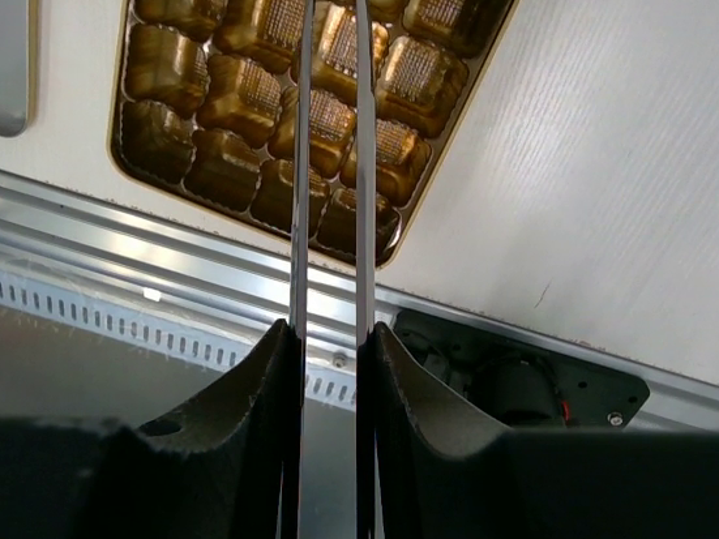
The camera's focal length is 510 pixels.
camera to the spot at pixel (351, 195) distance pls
about 301 mm
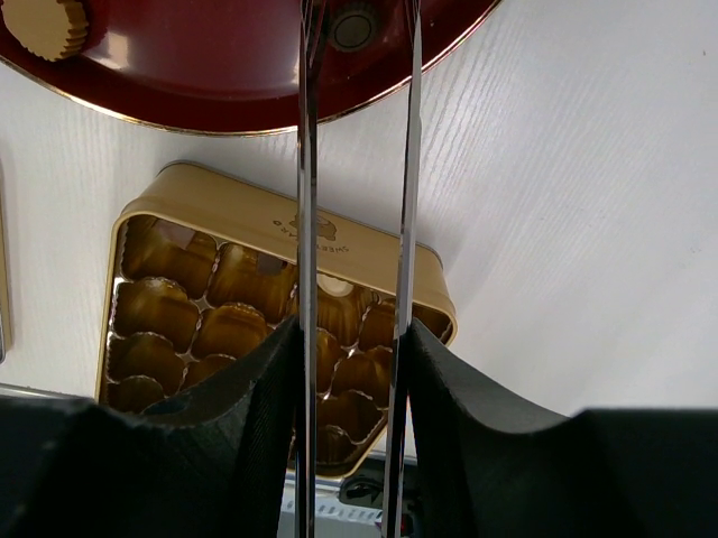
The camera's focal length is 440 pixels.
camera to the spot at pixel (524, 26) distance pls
about 204 mm
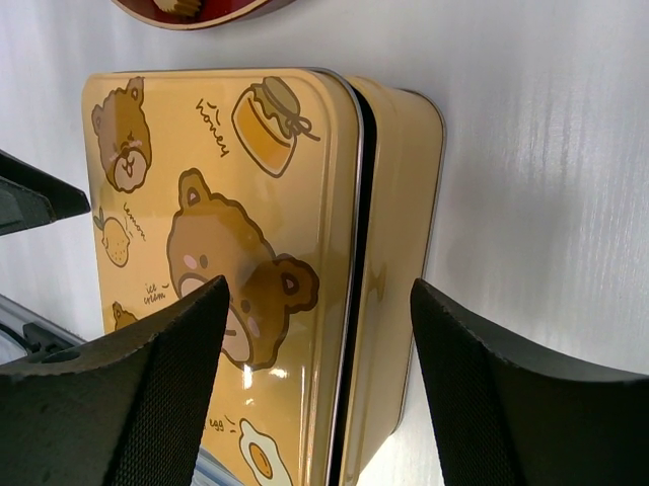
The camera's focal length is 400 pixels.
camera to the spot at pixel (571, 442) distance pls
about 57 mm
